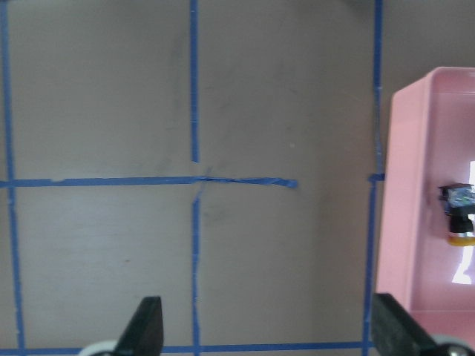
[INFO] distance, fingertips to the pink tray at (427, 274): 404 millimeters.
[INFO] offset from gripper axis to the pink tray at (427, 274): Right 244 millimeters, then down 104 millimeters.
